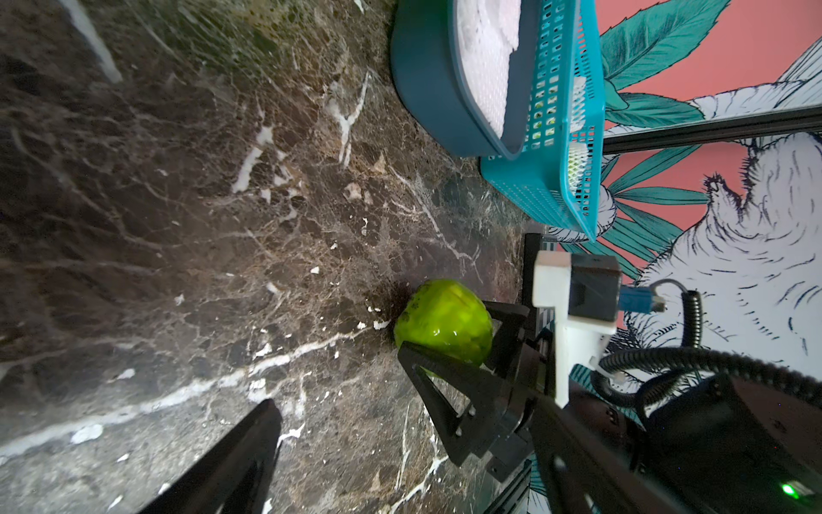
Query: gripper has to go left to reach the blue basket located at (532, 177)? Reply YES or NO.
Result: NO
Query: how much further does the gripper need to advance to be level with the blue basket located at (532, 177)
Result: 251 millimeters
